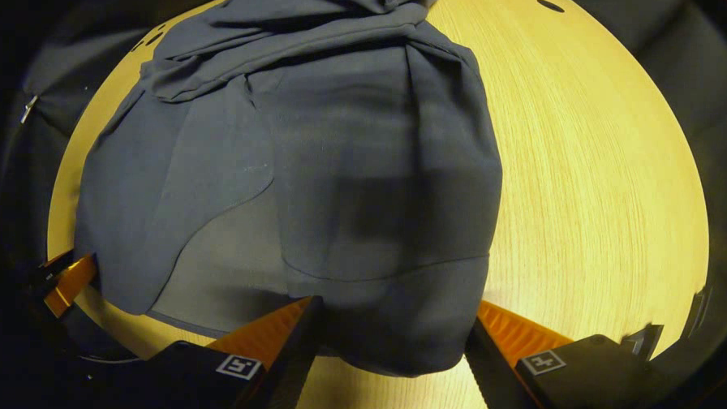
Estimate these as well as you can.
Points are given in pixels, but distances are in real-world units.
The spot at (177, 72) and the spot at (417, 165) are 288 mm apart.
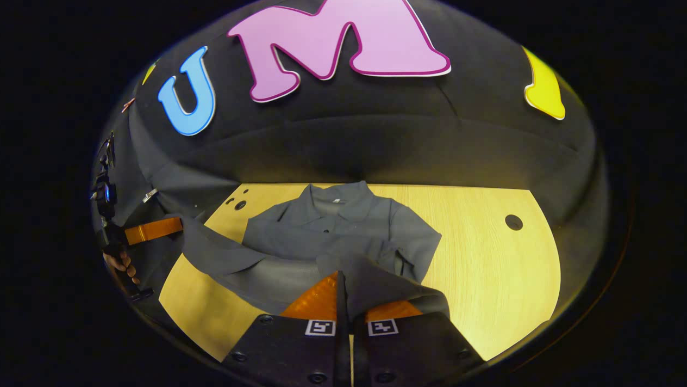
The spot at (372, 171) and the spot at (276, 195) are 338 mm apart.
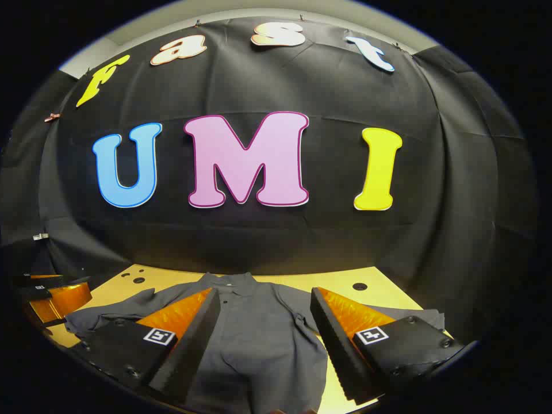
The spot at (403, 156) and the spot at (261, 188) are 525 mm apart.
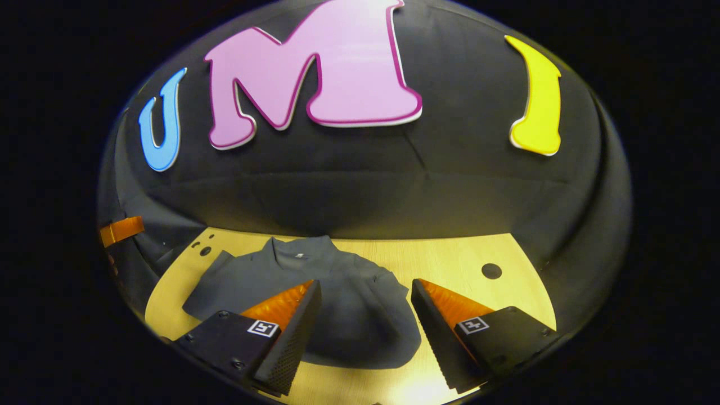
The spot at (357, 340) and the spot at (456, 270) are 265 mm apart.
